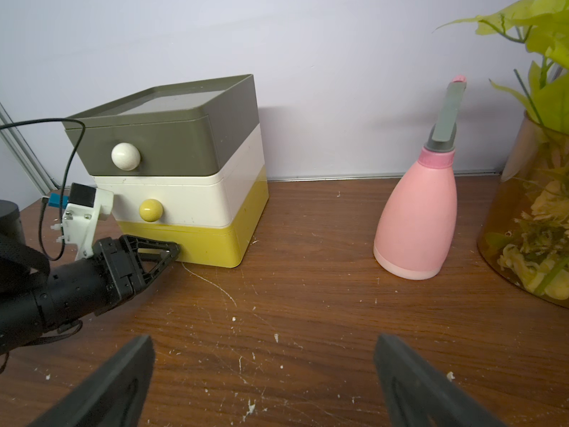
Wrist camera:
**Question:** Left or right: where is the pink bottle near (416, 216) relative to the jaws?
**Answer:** I'd say right.

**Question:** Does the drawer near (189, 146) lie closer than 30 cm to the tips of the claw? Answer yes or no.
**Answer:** Yes.

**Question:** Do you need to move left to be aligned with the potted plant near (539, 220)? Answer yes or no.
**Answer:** No.

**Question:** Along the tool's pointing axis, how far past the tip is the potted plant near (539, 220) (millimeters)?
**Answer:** About 162 mm, forward only.

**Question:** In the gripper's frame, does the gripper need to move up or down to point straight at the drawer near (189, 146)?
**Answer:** Move up.

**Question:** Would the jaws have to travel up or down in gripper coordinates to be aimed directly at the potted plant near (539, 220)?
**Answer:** Move down.

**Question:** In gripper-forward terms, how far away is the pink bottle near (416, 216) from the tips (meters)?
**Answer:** It's 0.179 m.

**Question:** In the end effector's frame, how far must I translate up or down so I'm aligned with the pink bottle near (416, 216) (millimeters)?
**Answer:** The gripper should go 36 mm down.

